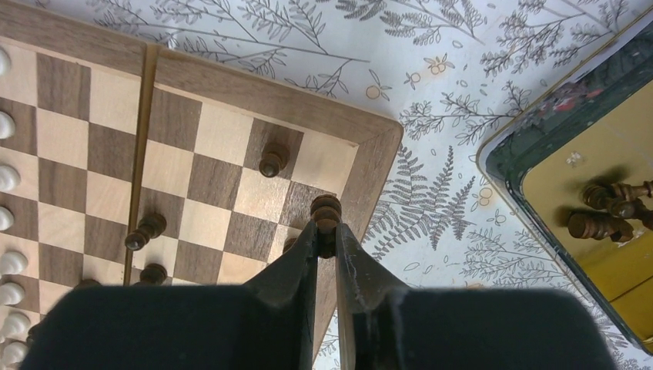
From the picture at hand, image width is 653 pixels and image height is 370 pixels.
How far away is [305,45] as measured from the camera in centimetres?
20.1

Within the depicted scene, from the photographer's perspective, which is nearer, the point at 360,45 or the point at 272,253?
the point at 360,45

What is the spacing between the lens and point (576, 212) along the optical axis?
23.6 centimetres

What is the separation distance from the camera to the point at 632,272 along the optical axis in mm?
252

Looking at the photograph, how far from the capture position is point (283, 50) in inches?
7.97

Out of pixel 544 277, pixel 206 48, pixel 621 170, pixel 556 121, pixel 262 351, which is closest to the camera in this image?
pixel 262 351

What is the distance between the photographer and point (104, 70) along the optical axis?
7.16 inches

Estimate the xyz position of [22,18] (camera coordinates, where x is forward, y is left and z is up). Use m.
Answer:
(0.174, 0.161, 0.090)

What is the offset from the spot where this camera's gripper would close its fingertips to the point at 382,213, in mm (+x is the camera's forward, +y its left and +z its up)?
(89, -38, 1)

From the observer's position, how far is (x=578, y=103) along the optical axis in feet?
0.579

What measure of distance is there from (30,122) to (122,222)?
0.076 metres

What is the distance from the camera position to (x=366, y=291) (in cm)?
7.3

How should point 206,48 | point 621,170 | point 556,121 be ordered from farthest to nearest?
point 621,170 > point 206,48 > point 556,121

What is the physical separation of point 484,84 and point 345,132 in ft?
0.312

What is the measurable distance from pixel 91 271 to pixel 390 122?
0.224 meters

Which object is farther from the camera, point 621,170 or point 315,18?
point 621,170

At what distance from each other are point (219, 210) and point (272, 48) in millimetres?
105

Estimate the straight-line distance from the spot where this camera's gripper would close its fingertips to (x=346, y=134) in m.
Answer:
0.068

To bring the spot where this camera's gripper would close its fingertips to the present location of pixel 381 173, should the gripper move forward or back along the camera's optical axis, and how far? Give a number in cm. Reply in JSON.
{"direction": "forward", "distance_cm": 5.3}

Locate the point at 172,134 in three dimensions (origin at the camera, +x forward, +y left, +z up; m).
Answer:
(0.194, 0.092, 0.032)

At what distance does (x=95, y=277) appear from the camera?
0.229 m

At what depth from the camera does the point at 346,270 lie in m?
0.089

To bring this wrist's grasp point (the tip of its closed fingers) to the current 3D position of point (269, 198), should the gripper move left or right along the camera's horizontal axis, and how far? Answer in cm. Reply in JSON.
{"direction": "left", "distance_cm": 3.7}

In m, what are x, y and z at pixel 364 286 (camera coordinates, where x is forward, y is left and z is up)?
(0.078, -0.008, -0.023)

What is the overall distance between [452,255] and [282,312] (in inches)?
9.08

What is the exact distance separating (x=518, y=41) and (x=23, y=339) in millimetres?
404

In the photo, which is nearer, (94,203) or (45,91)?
(45,91)
